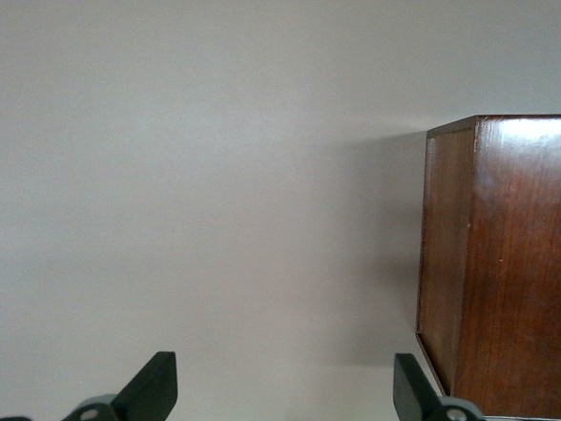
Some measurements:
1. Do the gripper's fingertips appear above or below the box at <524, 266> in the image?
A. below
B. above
A
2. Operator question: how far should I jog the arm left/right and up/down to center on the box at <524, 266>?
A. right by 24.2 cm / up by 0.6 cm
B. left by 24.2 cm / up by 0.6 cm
A
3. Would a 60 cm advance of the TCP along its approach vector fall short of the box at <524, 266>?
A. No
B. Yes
A
